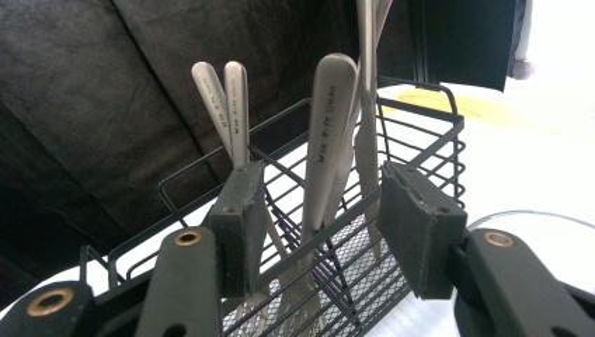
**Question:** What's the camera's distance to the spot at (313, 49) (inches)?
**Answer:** About 45.3 in.

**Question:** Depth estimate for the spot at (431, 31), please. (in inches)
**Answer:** 50.0 in from the camera.

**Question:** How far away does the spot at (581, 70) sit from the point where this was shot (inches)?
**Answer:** The depth is 54.1 in.

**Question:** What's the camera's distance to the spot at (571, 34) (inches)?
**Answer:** Looks like 52.5 in.

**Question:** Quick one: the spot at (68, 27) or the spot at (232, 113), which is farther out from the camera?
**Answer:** The spot at (68, 27) sits farther back.

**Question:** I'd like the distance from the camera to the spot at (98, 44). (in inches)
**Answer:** Roughly 32.8 in from the viewpoint.

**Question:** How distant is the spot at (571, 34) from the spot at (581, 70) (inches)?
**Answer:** They're about 6.8 in apart.

